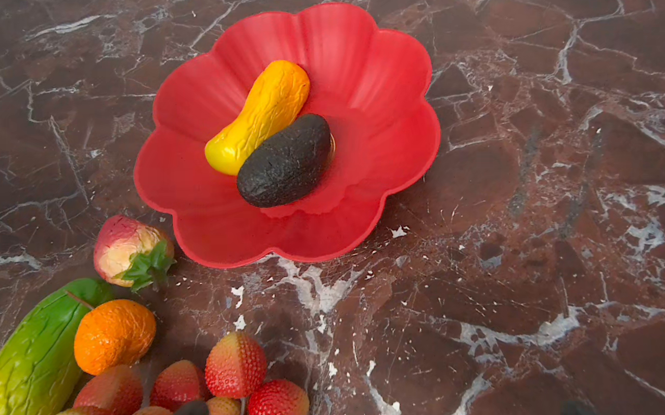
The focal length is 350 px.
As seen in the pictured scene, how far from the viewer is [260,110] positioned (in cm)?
32.2

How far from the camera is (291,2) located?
0.45 metres

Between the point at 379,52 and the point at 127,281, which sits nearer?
the point at 127,281

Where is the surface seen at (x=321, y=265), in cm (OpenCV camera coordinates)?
(-0.7, 4.5, 29.1)

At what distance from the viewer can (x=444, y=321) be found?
0.816 ft

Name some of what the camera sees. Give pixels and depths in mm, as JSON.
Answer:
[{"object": "yellow-orange curved fruit", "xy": [261, 116], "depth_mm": 321}, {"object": "red scalloped fruit bowl", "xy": [369, 64], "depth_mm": 336}]

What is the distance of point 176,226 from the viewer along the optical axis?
277mm

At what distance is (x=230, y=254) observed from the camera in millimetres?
264

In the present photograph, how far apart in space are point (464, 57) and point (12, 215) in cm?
47.5

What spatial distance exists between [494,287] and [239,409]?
192 mm

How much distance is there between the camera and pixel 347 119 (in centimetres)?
34.7

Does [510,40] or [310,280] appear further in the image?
[510,40]

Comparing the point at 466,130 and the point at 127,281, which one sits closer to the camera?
the point at 127,281

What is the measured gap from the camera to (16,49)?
0.53 m

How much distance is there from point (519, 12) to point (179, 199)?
1.244 ft

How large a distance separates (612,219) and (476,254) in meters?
0.11

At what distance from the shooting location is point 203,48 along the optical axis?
444 mm

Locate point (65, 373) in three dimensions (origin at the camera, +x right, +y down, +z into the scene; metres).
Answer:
(-0.188, 0.112, 0.278)
